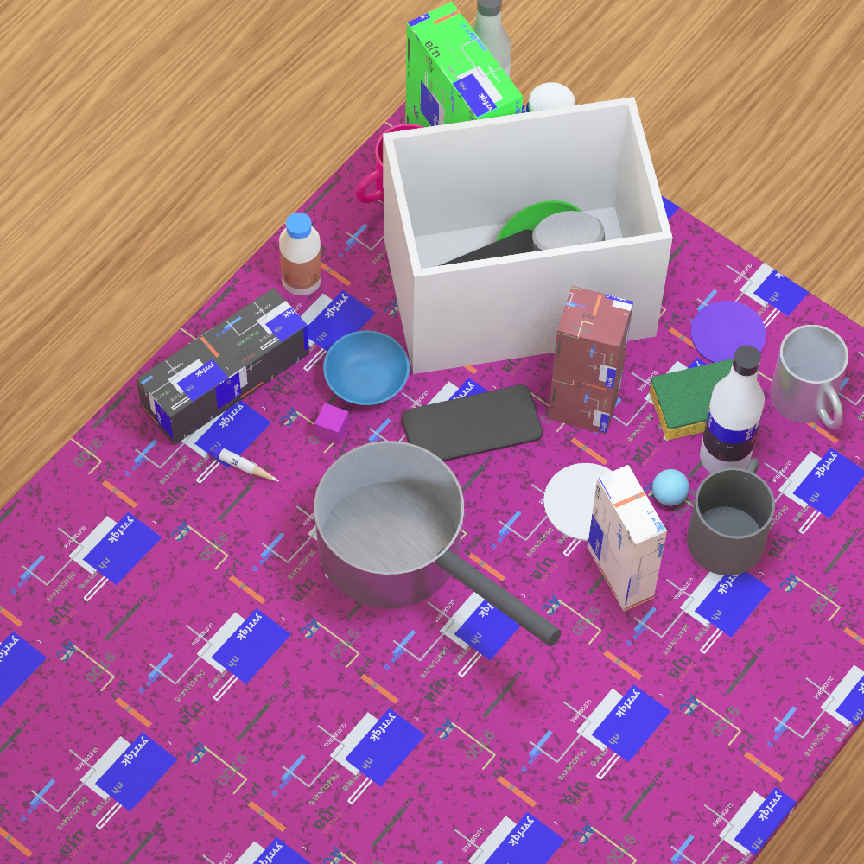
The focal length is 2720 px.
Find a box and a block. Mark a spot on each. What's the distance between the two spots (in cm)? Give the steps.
Box: at (589, 358), depth ≈ 309.0 cm
Block: at (331, 423), depth ≈ 319.6 cm
Offset across the image ≈ 30.7 cm
Depth offset = 319.6 − 309.0 = 10.6 cm
Total distance = √(offset across the image² + depth offset²) = √(30.7² + 10.6²) = 32.5 cm
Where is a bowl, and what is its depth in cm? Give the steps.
Position in the image: (366, 367)
Opposite edges: (323, 368), (409, 368)
Apparent size = 409 − 323 = 86 px
True size ≈ 10.2 cm
Depth = focal length × true size ÷ apparent size = 2720 × 10.2 ÷ 86 = 322.6 cm
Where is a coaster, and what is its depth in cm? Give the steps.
Position in the image: (727, 330)
Opposite edges: (691, 337), (762, 321)
Apparent size = √((762 − 691)² + (337 − 321)²) = 73 px
True size ≈ 9.0 cm
Depth = focal length × true size ÷ apparent size = 2720 × 9.0 ÷ 73 = 335.3 cm
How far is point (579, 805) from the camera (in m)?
3.003
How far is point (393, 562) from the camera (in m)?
3.139
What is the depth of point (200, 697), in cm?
305.9
